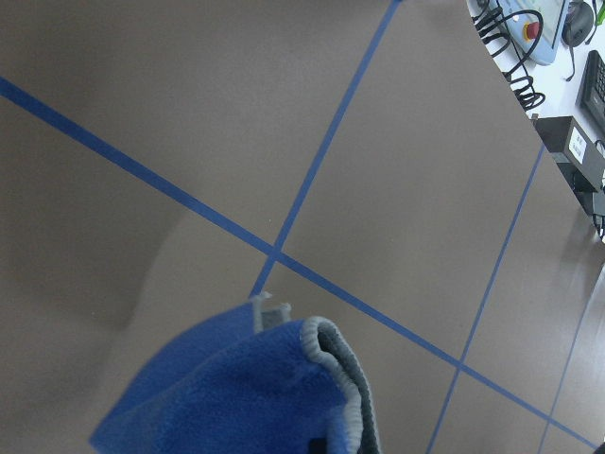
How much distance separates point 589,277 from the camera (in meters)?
0.942

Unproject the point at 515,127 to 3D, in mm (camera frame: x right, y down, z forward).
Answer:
(265, -152, 706)

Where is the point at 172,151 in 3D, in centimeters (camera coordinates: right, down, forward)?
(-14.0, -6.2, 38.1)

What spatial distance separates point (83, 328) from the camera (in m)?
0.352

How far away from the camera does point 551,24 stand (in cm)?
89.3

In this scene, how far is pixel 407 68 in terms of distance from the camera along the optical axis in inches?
21.44

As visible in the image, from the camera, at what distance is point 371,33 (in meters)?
0.503

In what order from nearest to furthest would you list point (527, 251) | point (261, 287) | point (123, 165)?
point (123, 165) < point (261, 287) < point (527, 251)

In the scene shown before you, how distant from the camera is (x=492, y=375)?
741mm

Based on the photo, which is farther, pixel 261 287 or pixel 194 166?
pixel 261 287

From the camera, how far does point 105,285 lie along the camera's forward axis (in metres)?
0.359

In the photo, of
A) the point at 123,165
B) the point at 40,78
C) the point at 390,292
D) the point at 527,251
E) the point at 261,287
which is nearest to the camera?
the point at 40,78

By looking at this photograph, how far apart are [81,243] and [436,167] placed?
413mm

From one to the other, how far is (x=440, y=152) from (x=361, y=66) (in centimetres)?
16.5

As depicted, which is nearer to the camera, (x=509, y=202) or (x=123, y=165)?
(x=123, y=165)

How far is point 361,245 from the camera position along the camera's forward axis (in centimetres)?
52.8

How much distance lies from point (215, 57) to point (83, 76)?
106 mm

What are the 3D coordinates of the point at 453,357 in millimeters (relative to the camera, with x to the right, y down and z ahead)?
(160, 188, 666)

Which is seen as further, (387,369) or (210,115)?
(387,369)

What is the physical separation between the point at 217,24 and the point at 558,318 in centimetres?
78.4

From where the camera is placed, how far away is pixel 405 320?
59.0cm

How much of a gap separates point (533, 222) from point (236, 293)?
0.543 meters

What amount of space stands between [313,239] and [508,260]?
0.389 meters
